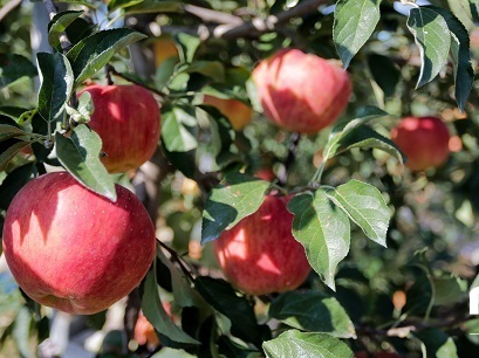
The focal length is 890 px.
In this image, the depth of the apple at (76, 243) is roughly 0.535 metres.
From the image, the width of the apple at (76, 243) is estimated at 0.092 metres.
The Euclidean distance from the green leaf at (459, 56) to the apple at (76, 243) measures 0.275 metres.
